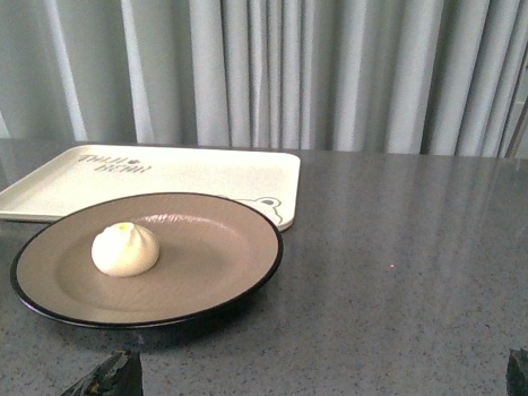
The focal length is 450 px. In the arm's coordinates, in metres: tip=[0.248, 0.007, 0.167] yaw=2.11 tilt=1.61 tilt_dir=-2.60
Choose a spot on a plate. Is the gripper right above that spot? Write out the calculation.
Plate: pixel (222, 249)
Spot straight below the gripper: below the image
Gap right in the image ≈ -0.066 m
Gap up in the image ≈ 0.306 m
Image right, in the arm's axes = (cos(yaw), sin(yaw)) = (cos(2.11), sin(2.11)) = (-0.513, 0.858)
Image up, in the arm's axes = (-sin(yaw), cos(yaw)) = (-0.858, -0.513)
Move = gap right * image right + gap up * image up = -0.066 * (-0.513, 0.858) + 0.306 * (-0.858, -0.513) = (-0.229, -0.214) m
Goal = tip + move = (0.248, 0.007) + (-0.229, -0.214) = (0.019, -0.207) m
Distance to move = sqrt((-0.229)^2 + (-0.214)^2) = 0.313 m
Lined up (within 0.02 m)? 0.313 >= 0.02, so no
